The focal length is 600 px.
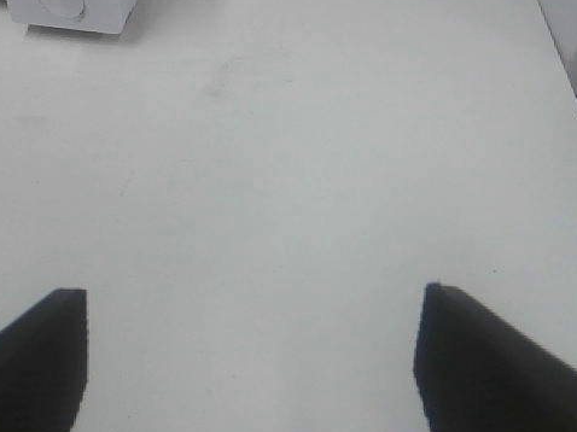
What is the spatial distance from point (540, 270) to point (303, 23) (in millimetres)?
295

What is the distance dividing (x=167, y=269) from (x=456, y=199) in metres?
0.218

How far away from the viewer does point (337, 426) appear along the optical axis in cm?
34.9

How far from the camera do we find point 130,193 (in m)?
0.419

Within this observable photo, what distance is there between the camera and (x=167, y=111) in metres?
0.469

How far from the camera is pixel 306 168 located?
453mm

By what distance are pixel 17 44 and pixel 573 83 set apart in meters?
0.503

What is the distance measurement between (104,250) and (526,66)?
1.337 feet

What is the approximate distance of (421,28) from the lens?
0.572m

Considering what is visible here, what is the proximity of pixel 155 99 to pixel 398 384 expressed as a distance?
10.98 inches

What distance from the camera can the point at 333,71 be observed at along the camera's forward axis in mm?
521

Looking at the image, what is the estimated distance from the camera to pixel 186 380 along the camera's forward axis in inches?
13.84

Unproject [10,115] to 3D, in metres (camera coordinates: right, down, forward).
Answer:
(-0.212, -0.077, 0.447)

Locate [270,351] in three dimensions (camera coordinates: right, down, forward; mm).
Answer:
(-11, 81, 368)

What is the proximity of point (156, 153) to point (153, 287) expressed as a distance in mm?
111

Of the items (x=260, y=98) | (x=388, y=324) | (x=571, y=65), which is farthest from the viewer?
(x=571, y=65)

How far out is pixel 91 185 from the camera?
0.420 meters

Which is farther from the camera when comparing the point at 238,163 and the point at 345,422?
the point at 238,163

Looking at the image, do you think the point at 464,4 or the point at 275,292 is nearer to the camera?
the point at 275,292

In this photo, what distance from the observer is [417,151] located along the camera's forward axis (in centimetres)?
47.8

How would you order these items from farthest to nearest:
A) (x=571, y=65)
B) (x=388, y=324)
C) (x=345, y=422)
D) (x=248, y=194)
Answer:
(x=571, y=65) > (x=248, y=194) > (x=388, y=324) > (x=345, y=422)

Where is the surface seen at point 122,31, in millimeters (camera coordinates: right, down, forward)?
(-147, -163, 518)

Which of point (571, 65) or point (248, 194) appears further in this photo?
point (571, 65)
